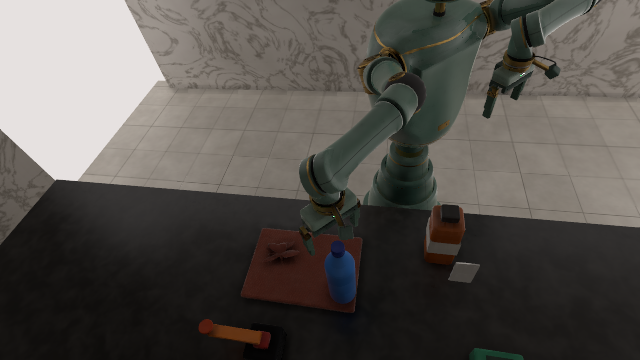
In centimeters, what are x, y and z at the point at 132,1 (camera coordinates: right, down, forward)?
(-153.7, -146.3, 281.1)

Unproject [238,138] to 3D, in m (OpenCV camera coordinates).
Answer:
(-0.680, -0.346, 2.859)

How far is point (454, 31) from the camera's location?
1032 mm

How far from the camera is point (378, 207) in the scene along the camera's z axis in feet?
3.88

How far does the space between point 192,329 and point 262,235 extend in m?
0.34

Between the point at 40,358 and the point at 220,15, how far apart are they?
2569 millimetres

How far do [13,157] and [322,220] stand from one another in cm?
231.2

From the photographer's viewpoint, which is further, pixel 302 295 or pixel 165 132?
pixel 165 132

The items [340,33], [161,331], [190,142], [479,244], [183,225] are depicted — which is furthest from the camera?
[190,142]

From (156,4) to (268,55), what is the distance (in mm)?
969

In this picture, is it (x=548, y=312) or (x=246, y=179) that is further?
(x=246, y=179)

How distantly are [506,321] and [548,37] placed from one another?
7.812ft

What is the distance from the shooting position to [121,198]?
52.51 inches

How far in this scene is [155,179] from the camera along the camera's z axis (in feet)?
8.70

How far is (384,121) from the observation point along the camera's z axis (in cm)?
64.7

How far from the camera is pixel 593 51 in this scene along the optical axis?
2478 mm

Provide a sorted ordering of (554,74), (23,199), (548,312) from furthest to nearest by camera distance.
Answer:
(23,199) → (548,312) → (554,74)

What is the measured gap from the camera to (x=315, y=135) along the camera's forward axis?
2785 mm

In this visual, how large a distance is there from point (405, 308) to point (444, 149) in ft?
5.98

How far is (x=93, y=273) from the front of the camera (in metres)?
1.13

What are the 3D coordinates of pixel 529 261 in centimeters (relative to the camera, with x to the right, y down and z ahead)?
(61.4, 23.9, 100.5)

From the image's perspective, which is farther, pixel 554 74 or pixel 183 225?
pixel 183 225

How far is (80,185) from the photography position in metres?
1.40
